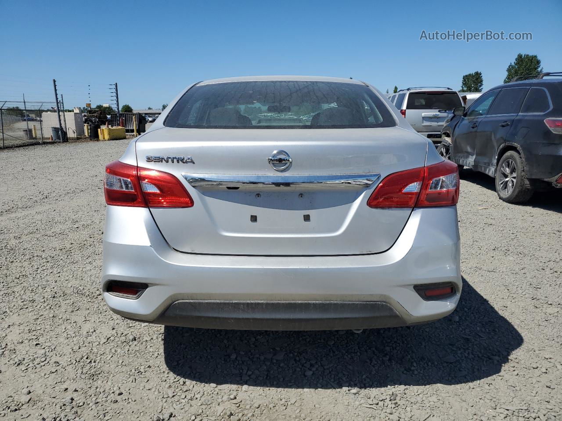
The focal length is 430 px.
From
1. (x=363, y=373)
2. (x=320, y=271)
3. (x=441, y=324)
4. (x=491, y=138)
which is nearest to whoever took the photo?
(x=320, y=271)

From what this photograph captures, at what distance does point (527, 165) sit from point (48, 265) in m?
6.20

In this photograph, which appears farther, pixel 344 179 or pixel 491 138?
pixel 491 138

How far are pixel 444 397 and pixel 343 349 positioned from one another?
668 millimetres

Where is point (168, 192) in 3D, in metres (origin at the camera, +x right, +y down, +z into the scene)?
(-0.54, -0.09, 2.11)

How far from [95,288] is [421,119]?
10464 mm

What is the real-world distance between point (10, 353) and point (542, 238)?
17.3ft

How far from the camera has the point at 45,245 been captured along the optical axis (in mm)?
4734

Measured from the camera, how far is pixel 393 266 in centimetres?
208

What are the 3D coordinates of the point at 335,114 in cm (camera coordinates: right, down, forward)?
(33, -58, 262)

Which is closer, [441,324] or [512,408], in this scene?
[512,408]

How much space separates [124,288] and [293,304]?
2.85 ft

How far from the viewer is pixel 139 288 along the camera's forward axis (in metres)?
2.18

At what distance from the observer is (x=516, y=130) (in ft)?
21.4

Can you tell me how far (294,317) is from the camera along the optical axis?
2.12 meters

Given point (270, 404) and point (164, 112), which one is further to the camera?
point (164, 112)

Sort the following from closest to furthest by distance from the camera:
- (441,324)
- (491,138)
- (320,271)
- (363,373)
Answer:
(320,271)
(363,373)
(441,324)
(491,138)

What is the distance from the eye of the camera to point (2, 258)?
14.1ft

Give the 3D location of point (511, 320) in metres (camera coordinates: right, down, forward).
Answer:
(1.66, 0.79, 3.13)

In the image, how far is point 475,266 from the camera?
417 centimetres

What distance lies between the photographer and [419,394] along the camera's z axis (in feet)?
7.59

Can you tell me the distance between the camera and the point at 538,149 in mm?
6004

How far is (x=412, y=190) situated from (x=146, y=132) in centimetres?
151
